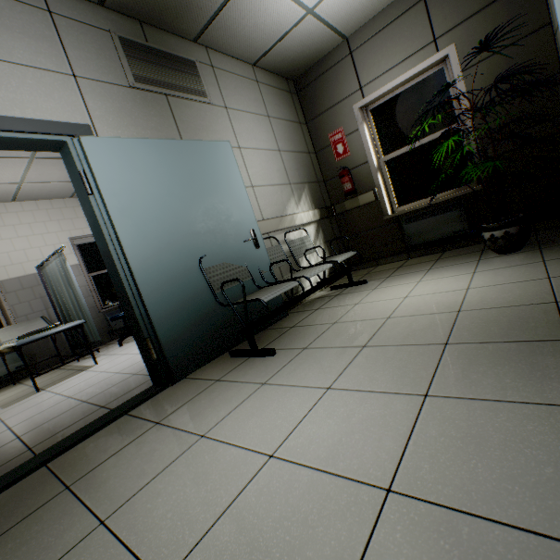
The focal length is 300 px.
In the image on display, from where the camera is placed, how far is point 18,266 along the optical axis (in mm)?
5797

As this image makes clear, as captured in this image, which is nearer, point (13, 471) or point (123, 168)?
point (13, 471)

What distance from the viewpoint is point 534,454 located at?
86cm

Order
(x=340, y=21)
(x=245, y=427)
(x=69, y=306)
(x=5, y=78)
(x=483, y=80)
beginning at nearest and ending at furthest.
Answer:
(x=245, y=427)
(x=5, y=78)
(x=483, y=80)
(x=340, y=21)
(x=69, y=306)

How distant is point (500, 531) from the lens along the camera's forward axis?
70cm

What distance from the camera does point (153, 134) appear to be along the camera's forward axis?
279 centimetres

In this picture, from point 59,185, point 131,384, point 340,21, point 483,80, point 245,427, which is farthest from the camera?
point 59,185

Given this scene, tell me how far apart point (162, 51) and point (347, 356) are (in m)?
3.44

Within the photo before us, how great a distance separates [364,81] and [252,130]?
1833 millimetres

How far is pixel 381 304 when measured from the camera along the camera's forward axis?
108 inches

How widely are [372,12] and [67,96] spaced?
12.5ft

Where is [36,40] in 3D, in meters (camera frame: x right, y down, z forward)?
(-1.80, -1.77, 2.21)

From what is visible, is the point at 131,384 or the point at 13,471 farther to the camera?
the point at 131,384

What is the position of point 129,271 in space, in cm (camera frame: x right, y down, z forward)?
(-120, -7, 237)

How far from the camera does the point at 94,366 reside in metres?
4.47

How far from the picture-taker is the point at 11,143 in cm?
207

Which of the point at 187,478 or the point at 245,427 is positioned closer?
the point at 187,478

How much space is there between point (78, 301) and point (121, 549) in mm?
4938

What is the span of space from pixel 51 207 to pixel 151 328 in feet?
19.0

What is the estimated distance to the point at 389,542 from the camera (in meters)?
0.76

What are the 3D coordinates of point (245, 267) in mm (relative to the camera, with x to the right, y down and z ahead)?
(-354, -125, 3088)

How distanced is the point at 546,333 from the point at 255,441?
4.88ft

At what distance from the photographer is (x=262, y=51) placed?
388 cm
